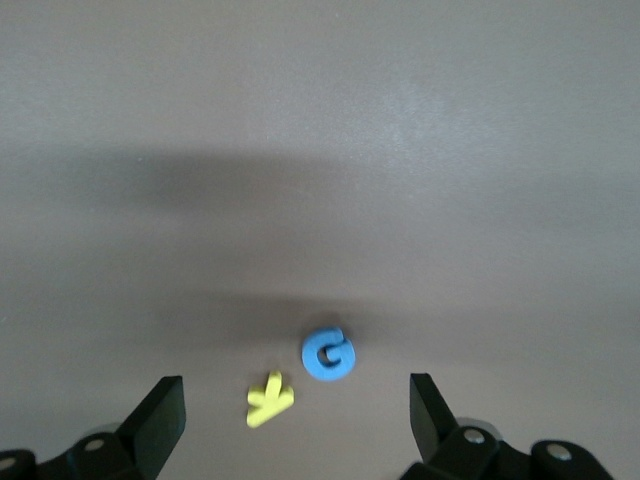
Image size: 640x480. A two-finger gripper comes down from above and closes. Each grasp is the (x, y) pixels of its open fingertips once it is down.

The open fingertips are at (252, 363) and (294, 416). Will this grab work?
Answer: Yes

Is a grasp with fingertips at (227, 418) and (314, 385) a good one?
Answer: Yes

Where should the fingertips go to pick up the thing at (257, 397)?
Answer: [[239, 361], [297, 425]]

